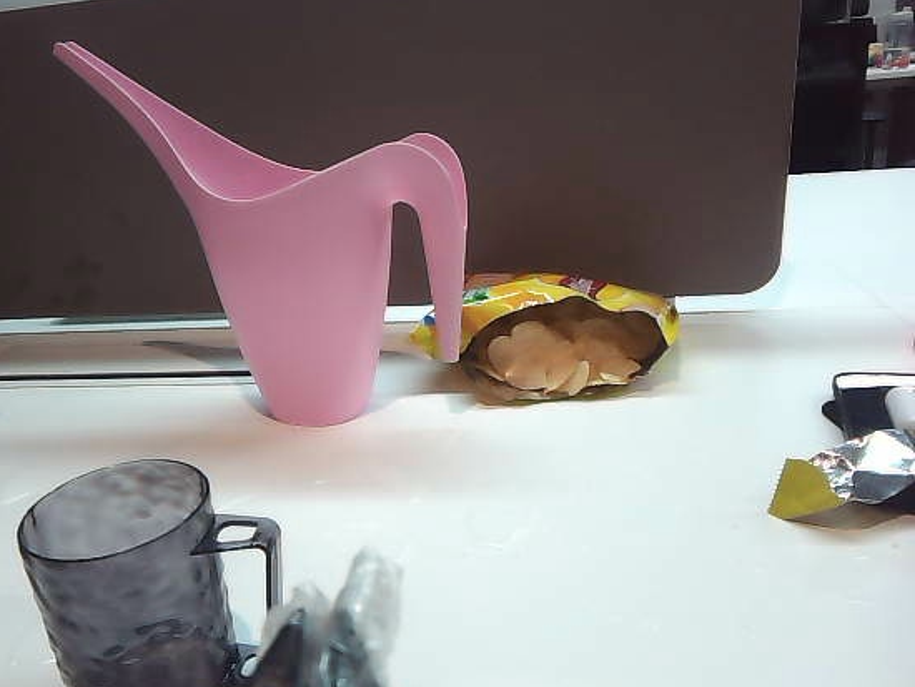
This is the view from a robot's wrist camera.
Comparing the foil wrapper at (869, 469) with the cup at (103, 599), the fingertips are nearer to the cup.
